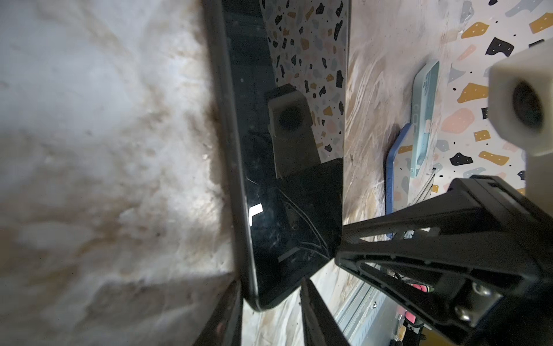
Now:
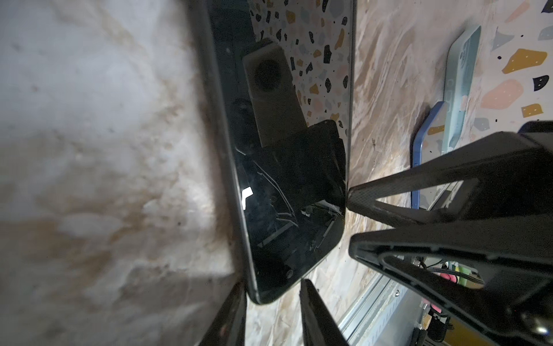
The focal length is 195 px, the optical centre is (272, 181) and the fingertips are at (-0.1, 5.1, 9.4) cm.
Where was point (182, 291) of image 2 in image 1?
[157, 308]
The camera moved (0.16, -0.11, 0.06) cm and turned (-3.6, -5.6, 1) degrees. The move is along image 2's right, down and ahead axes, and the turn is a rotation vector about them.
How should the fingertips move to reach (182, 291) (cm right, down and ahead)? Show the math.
In image 1: (157, 308)
Lens distortion: small
With the camera's turn undone = (157, 308) rotated by (3.6, 5.6, -1) degrees = (187, 287)
Shift in x = 187 − 182 = 5 px, too small to triangulate
Depth ≈ 7.7 cm
Right of the camera ≈ -3.6 cm
Down from the camera ≈ 4.0 cm
From the fingertips = (right, down, depth) − fingertips = (-3.6, 4.0, 7.7) − (-0.1, 5.1, 9.4) = (-3.5, -1.1, -1.7) cm
If I closed now, would that point be between the fingertips? maybe
